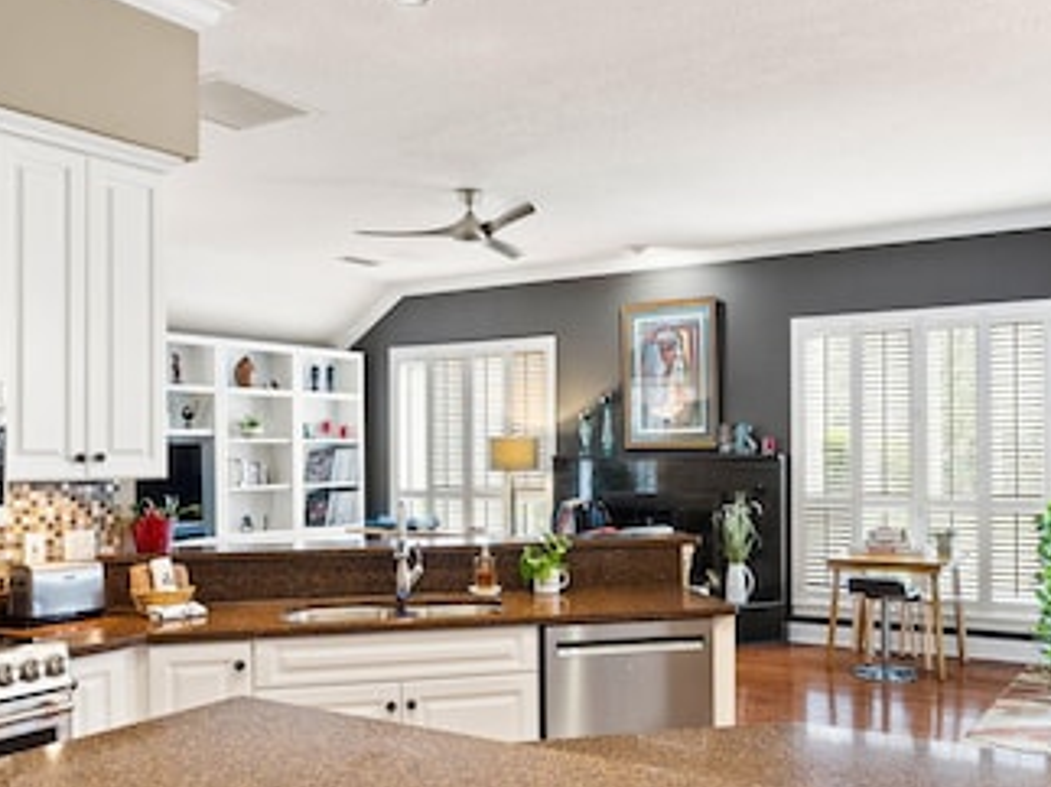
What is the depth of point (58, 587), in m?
3.38
